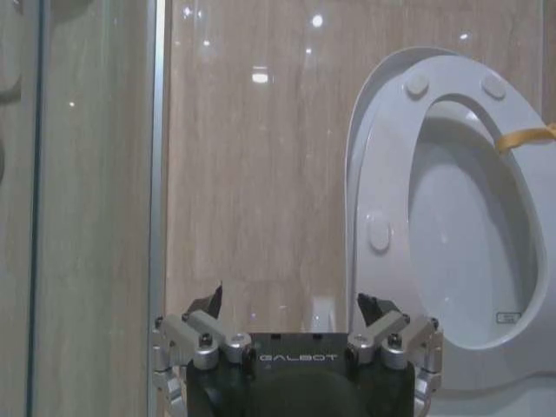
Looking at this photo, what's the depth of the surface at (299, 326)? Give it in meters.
roughly 0.757 meters
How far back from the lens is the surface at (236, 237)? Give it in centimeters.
roughly 75.7 centimeters
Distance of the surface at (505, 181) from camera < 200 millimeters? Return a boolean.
false
